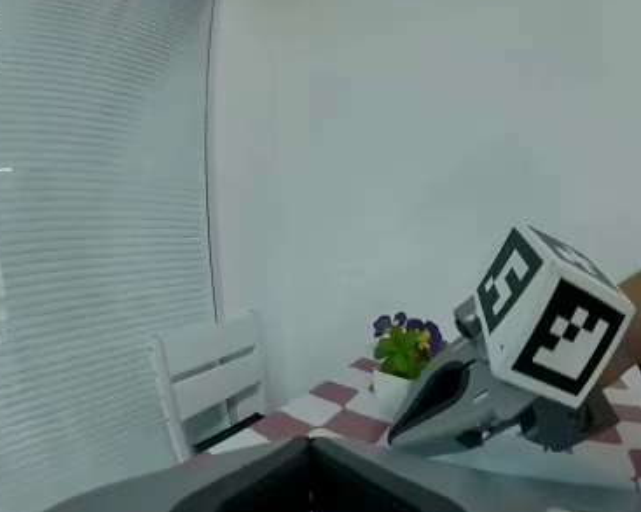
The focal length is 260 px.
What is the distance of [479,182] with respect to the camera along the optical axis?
1.951 feet

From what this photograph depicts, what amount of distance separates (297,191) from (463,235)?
53.1 cm

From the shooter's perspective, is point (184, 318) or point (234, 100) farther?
point (234, 100)

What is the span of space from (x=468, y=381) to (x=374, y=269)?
59.4 cm

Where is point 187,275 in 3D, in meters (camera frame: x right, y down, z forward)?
(-0.369, 0.044, 0.685)

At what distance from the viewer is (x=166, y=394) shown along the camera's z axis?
53.2 cm

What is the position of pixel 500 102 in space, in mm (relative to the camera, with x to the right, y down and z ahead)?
(432, -392, 555)

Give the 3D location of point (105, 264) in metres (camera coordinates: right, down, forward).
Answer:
(-0.498, 0.000, 0.512)

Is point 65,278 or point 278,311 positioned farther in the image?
point 278,311

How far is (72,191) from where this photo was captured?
45.8 cm

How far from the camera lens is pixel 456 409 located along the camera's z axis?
149 mm

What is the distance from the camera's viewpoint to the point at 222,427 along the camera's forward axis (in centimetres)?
73.1

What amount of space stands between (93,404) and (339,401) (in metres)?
0.585

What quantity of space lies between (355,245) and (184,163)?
1.775ft

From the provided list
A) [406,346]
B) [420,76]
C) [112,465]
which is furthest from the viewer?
[420,76]

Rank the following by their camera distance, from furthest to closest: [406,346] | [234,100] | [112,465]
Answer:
[234,100], [112,465], [406,346]

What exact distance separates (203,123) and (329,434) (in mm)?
863

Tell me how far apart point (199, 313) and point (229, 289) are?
0.122 m

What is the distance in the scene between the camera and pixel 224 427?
2.419 ft

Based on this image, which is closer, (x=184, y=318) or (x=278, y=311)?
(x=184, y=318)

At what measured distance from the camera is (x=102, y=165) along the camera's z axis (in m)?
0.513

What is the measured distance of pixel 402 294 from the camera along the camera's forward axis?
703 mm

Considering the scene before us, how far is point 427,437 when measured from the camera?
154 millimetres
